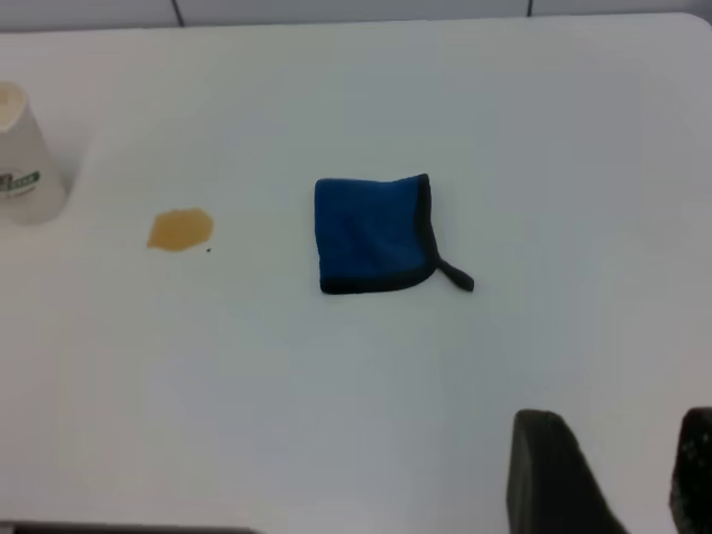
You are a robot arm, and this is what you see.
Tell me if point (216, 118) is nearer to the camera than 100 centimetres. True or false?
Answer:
True.
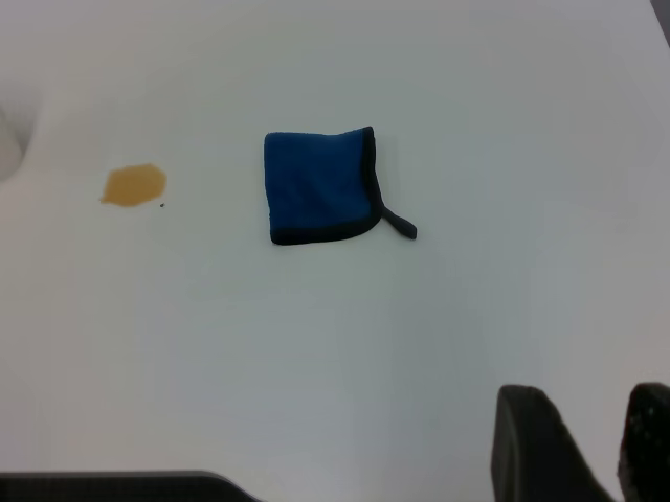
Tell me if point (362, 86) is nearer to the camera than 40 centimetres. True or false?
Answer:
False.
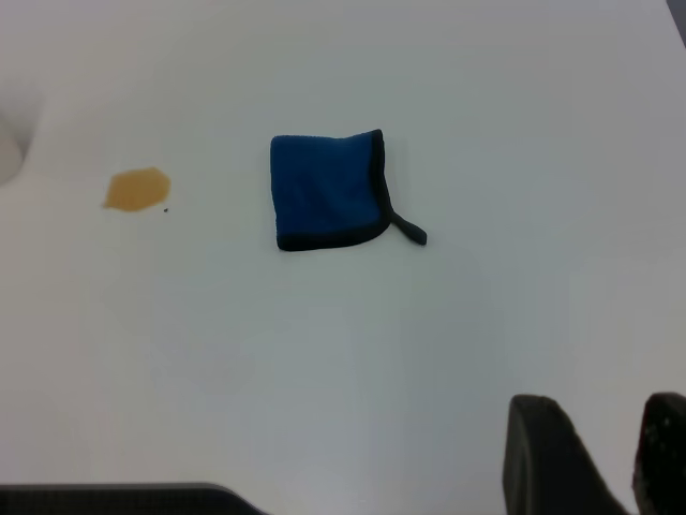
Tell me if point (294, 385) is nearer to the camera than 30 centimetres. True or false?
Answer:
False.
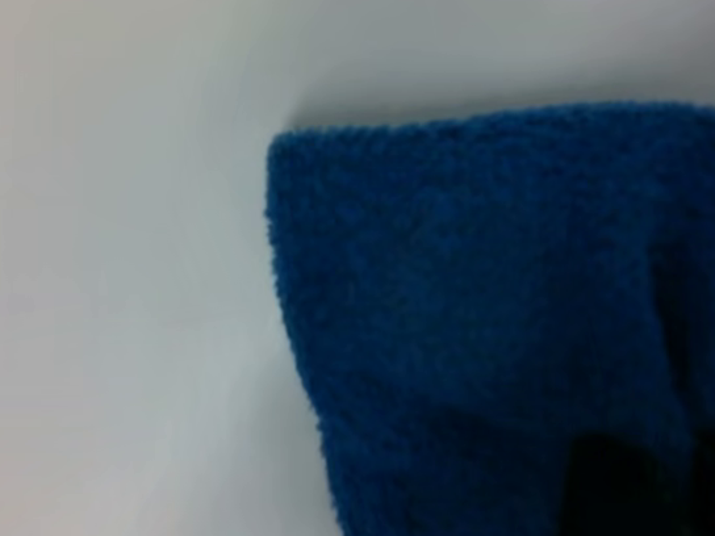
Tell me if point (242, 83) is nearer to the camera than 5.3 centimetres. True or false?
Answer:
False.
